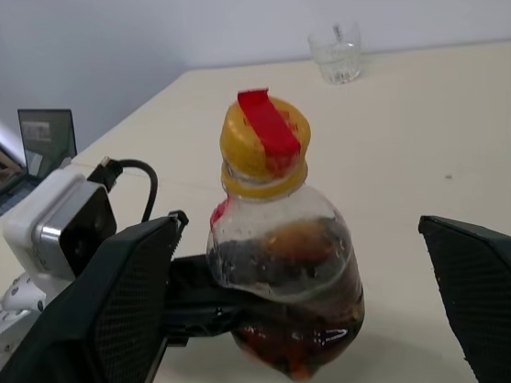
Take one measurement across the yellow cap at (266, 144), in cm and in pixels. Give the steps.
Real size ~ 2.8 cm
Edges: (220, 144), (308, 144)
Size in pixels = 308 - 220 = 88 px
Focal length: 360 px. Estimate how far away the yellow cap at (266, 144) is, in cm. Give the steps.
Distance = focal length * real size / size in pixels = 360 * 2.8 / 88 = 11.5 cm
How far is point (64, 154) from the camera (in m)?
0.931
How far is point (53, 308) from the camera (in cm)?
6.1
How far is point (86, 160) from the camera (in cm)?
74.2
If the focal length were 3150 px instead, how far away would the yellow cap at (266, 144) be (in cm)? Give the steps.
Distance = focal length * real size / size in pixels = 3150 * 2.8 / 88 = 100.2 cm
